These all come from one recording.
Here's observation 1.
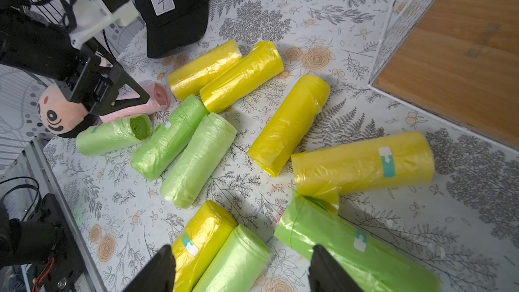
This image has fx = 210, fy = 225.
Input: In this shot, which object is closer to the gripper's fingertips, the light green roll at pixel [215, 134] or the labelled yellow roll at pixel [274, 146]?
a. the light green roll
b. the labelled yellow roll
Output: b. the labelled yellow roll
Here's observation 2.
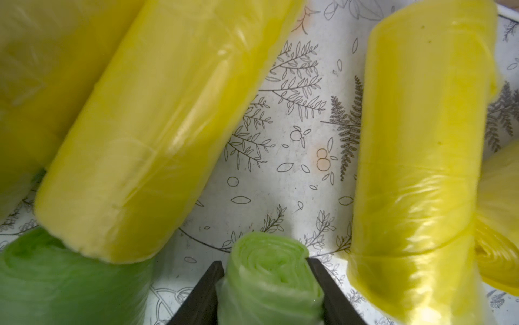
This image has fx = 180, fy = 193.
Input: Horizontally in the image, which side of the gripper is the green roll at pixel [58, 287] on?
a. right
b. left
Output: b. left
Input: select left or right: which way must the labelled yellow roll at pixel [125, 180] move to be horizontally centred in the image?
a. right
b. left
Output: a. right
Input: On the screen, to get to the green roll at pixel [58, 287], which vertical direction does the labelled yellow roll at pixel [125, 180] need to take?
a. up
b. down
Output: b. down
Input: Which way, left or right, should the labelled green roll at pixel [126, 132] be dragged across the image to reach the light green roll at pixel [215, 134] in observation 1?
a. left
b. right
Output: b. right
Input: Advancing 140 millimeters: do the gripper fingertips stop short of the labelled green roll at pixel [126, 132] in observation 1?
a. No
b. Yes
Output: b. Yes
